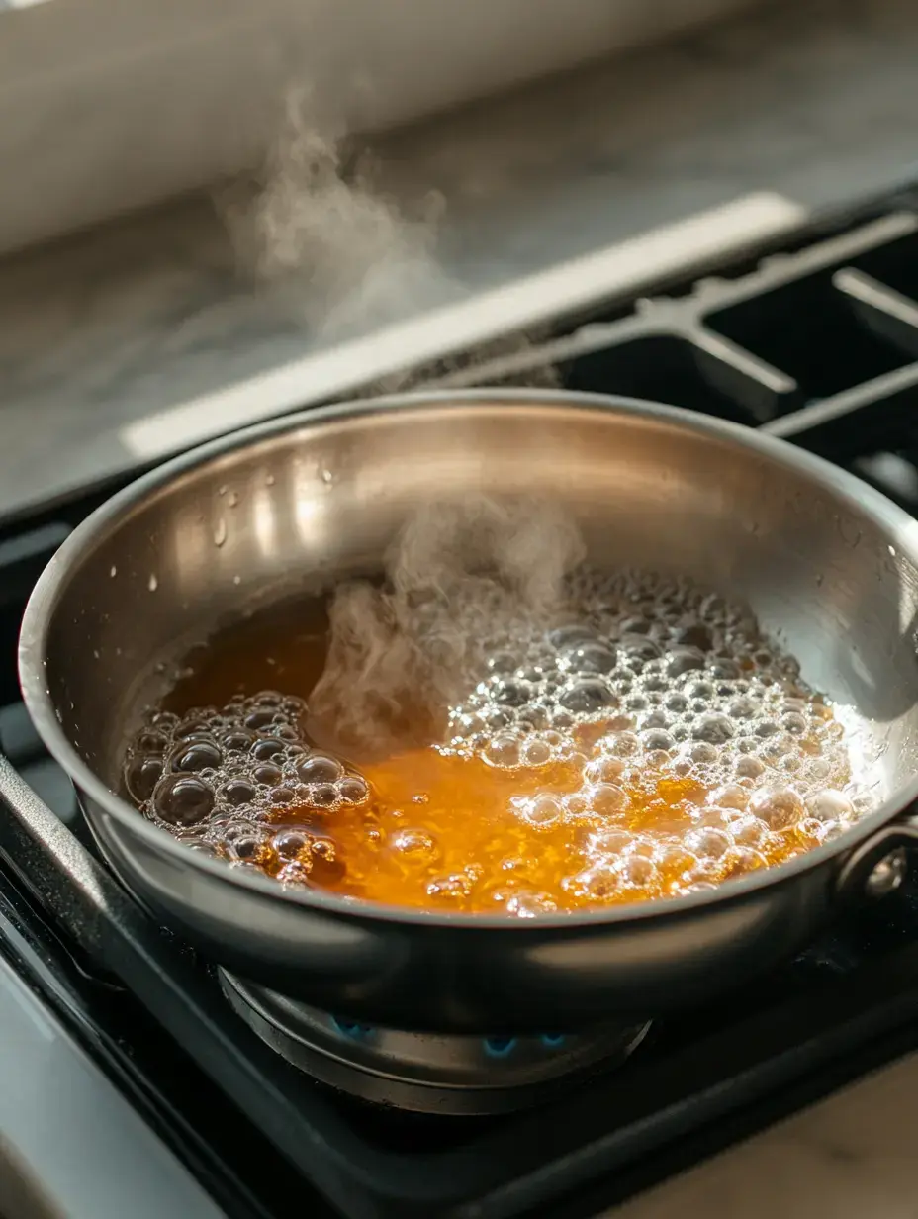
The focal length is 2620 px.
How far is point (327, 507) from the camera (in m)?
0.85
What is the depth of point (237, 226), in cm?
111.7
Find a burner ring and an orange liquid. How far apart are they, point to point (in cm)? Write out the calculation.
Burner ring: at (424, 1057), depth ≈ 68.8 cm
Orange liquid: at (487, 808), depth ≈ 75.4 cm
Offset across the image ≈ 6.2 cm
Depth offset = 75.4 − 68.8 = 6.6 cm
Straight-line distance = √(offset across the image² + depth offset²) = √(6.2² + 6.6²) = 9.1 cm
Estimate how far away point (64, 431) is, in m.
0.98
